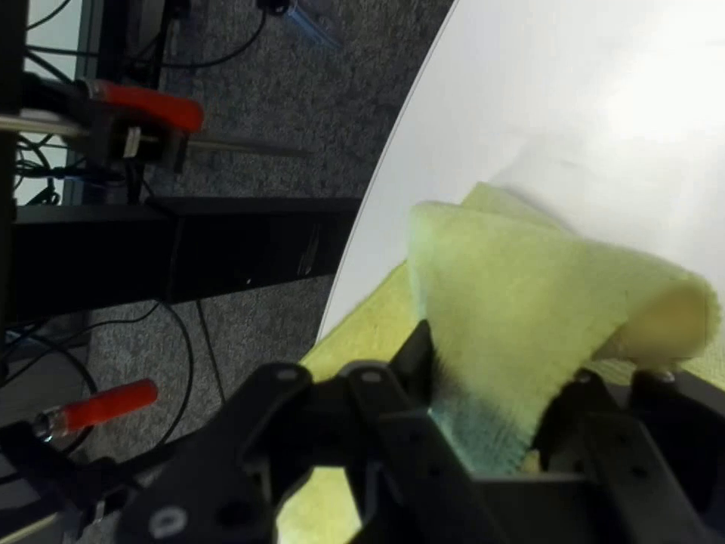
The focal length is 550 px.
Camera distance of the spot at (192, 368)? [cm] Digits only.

142.3

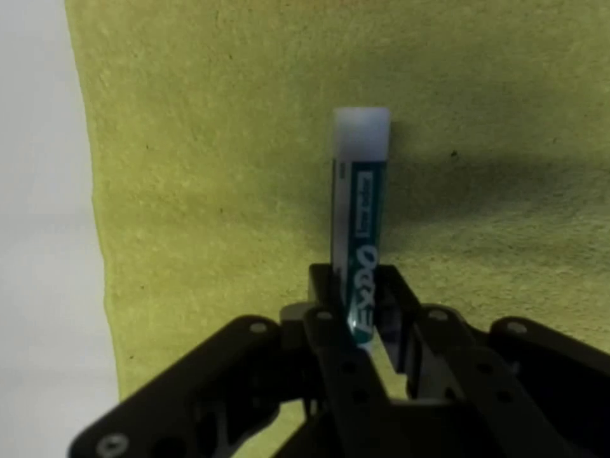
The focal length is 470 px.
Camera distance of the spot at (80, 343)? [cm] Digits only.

23.0

